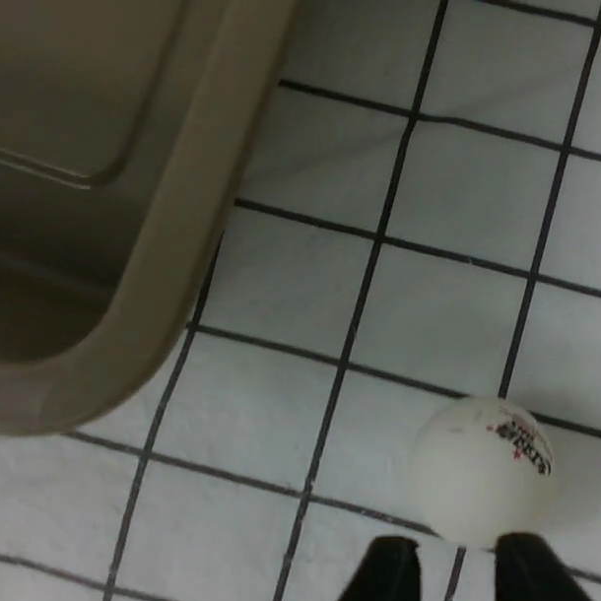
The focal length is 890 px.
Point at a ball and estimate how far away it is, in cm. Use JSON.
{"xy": [483, 459], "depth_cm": 23.5}
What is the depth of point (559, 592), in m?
0.097
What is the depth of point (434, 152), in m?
0.282
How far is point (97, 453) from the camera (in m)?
0.275
